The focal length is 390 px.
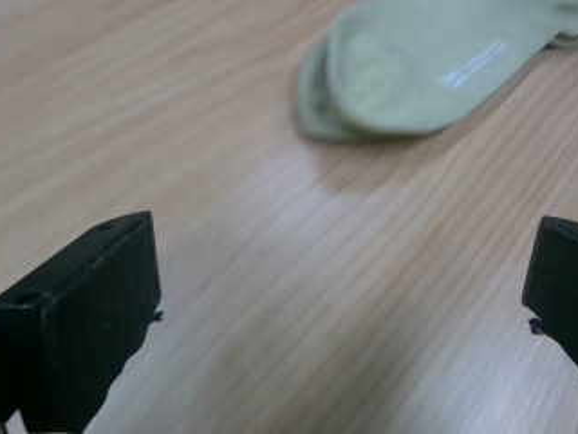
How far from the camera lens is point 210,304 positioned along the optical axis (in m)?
0.14

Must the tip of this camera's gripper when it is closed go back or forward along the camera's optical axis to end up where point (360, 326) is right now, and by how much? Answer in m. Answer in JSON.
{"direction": "forward", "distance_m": 0.019}

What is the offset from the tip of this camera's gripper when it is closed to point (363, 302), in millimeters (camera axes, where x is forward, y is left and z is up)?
(23, -12, -22)

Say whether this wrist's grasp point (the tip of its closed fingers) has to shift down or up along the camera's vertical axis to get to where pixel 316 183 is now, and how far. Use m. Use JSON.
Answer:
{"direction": "up", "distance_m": 0.021}

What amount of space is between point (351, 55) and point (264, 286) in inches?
4.55

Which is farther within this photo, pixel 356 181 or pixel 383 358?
pixel 356 181

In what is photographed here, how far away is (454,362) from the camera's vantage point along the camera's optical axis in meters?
0.13

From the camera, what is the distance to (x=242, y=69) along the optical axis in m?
0.19

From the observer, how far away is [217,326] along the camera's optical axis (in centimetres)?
13.1

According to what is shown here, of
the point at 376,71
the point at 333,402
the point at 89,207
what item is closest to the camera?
the point at 333,402

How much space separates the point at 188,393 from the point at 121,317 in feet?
0.19

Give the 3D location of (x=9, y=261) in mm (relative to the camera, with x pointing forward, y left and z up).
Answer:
(142, 99, -16)

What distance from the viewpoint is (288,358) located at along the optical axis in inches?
4.99

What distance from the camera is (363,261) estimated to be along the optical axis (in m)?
0.14

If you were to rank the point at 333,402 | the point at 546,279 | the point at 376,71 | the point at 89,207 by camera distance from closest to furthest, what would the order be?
the point at 546,279 → the point at 333,402 → the point at 89,207 → the point at 376,71

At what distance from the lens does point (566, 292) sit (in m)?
0.08

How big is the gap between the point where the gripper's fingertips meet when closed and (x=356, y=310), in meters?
0.03

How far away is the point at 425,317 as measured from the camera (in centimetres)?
13.4

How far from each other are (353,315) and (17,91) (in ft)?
0.59

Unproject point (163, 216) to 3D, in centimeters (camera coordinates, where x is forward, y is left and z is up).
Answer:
(15.1, 4.8, 0.0)

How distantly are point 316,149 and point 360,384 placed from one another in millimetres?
95

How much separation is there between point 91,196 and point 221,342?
0.257ft

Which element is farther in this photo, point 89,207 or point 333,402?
point 89,207

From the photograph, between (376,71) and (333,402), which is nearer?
(333,402)

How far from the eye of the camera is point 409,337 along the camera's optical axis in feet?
0.43

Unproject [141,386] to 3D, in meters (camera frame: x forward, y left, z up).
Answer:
(0.122, 0.045, -0.052)

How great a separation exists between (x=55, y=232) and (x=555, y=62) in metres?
0.25
